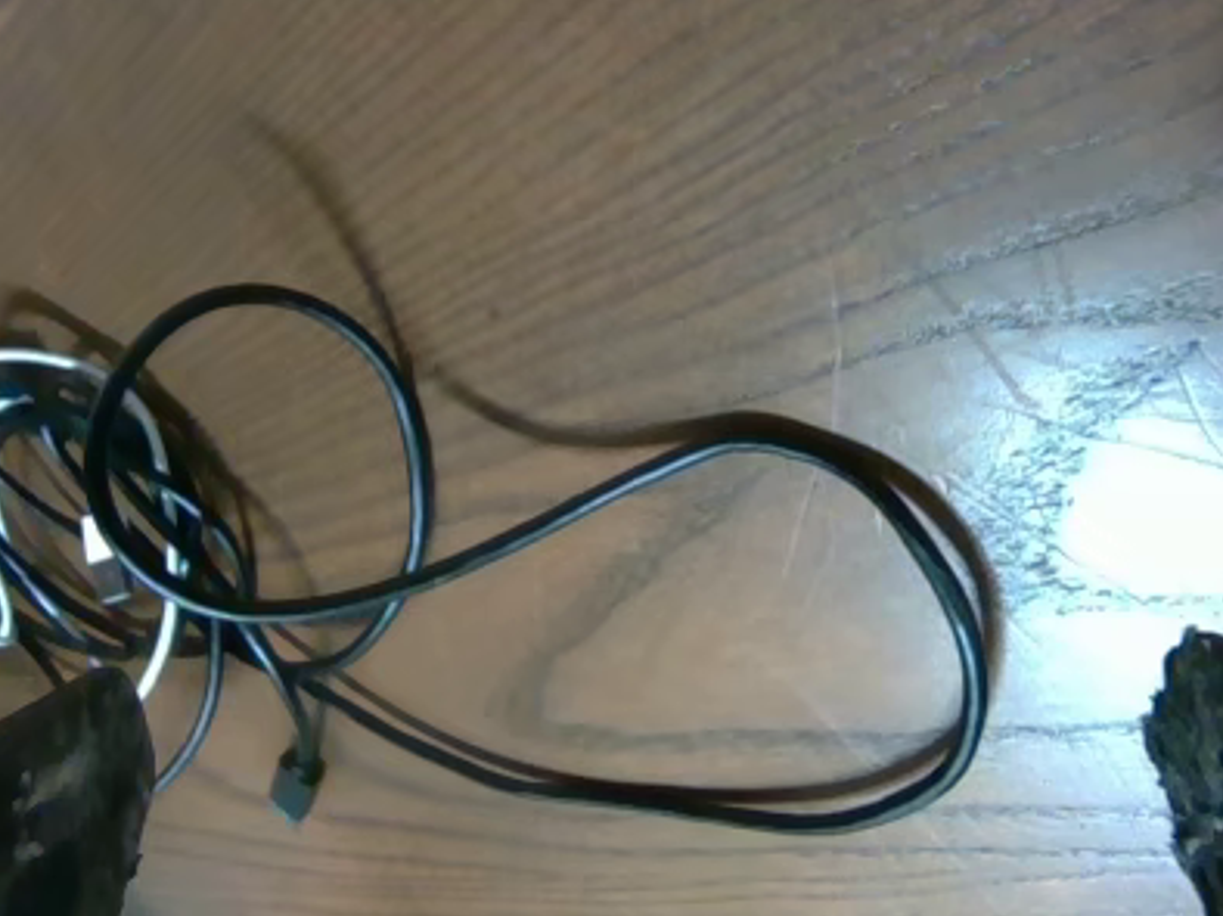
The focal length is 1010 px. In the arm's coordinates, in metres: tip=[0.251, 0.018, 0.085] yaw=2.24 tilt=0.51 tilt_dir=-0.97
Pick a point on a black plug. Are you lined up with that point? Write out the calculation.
Black plug: pixel (299, 774)
Spot straight below the gripper: (902, 389)
Error right in the image ≈ -0.178 m
Error up in the image ≈ -0.174 m
Image right, in the arm's axes = (cos(yaw), sin(yaw)) = (cos(2.24), sin(2.24)) = (-0.620, 0.784)
Image up, in the arm's axes = (-sin(yaw), cos(yaw)) = (-0.784, -0.620)
Move = error right × image right + error up × image up = -0.178 × (-0.620, 0.784) + (-0.174) × (-0.784, -0.620) = (0.247, -0.032) m
Target = tip + move = (0.251, 0.018) + (0.247, -0.032) = (0.498, -0.014) m
Distance to move = √(0.247² + (-0.032)²) = 0.249 m
Lined up (within 0.02 m)? 0.249 ≥ 0.02, so no
